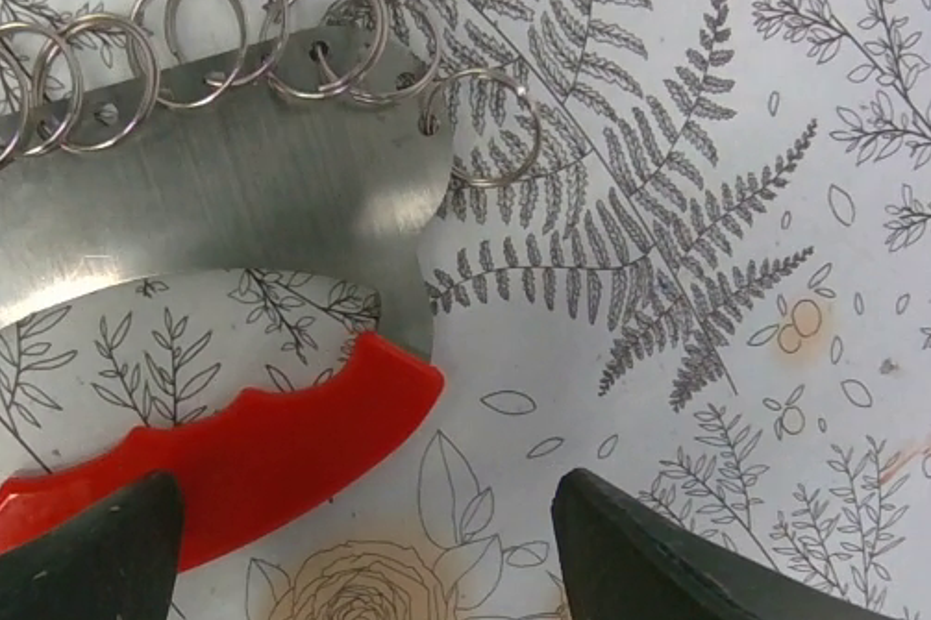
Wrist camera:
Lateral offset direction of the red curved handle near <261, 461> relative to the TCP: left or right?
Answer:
Left.
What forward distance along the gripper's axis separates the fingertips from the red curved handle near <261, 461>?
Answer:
Around 0.6 cm.
